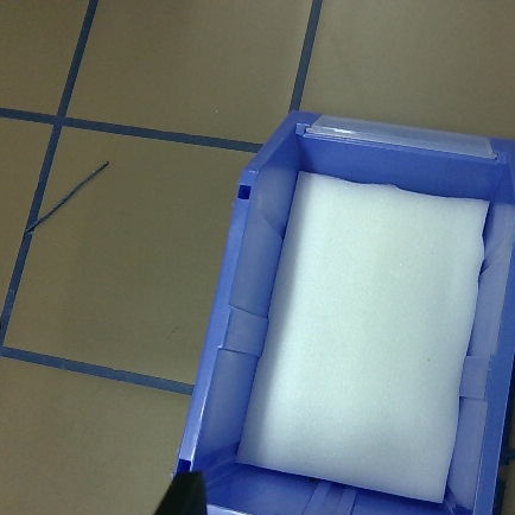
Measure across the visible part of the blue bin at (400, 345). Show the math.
Actual size ≈ 20.0 cm
Edges: (211, 319), (511, 361)
Size in pixels = sqrt((511 - 211)^2 + (361 - 319)^2) = 303 px
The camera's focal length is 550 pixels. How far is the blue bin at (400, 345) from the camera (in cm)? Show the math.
Depth = focal length * actual size / size in pixels = 550 * 20.0 / 303 = 36.3 cm
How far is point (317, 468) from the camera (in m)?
0.450
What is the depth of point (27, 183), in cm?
56.1
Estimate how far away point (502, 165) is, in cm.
44.6
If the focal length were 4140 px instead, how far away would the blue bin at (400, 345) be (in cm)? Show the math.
Depth = focal length * actual size / size in pixels = 4140 * 20.0 / 303 = 273.3 cm
